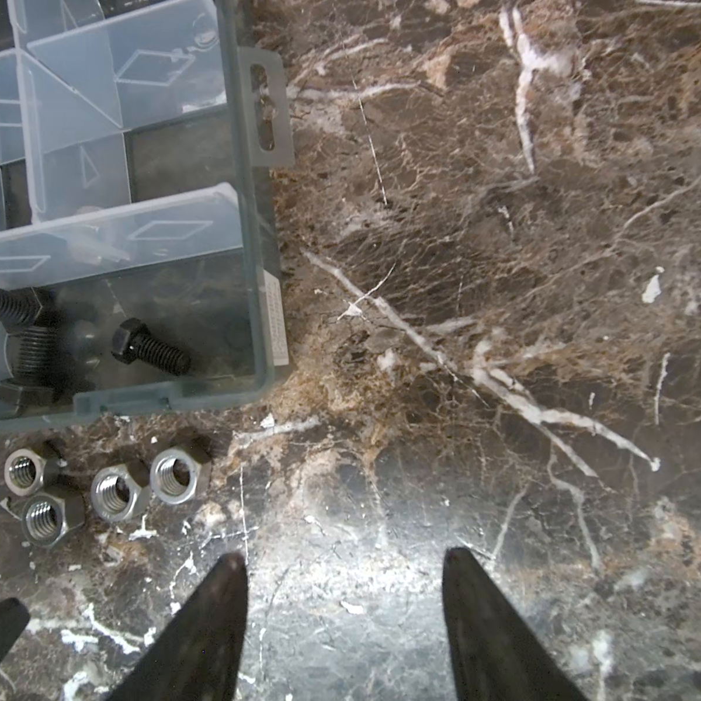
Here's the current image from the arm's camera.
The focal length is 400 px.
If you push the silver nut at pixel (33,463) toward the centre of the photo, on which side of it are you, right or left?
Answer: Left
Would tapping the silver nut at pixel (33,463) from the left move it closer to the middle of the image?
Answer: Yes
